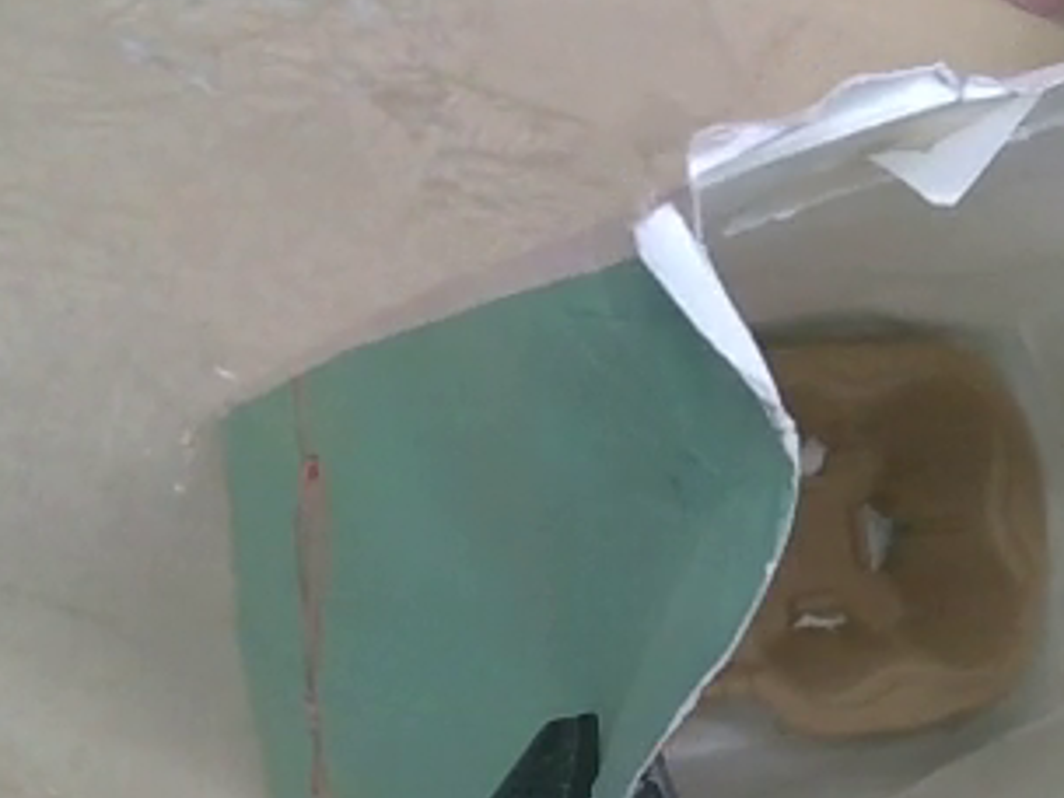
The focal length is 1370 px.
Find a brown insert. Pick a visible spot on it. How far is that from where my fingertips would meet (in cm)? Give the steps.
Where the fingertips would meet: pixel (601, 754), depth ≈ 14.8 cm
Brown insert: pixel (897, 551), depth ≈ 37.2 cm
Ahead = object depth - fingertip depth = 37.2 - 14.8 = 22.4 cm
Right of the fingertips ≈ 6.8 cm
Down from the fingertips ≈ -1.8 cm
Straight-line distance = √(ahead² + right² + down²) = √(22.4² + 6.8² + (-1.8)²) = 23.5 cm
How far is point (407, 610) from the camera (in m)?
0.186
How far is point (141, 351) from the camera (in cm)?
33.7
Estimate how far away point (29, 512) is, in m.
0.325
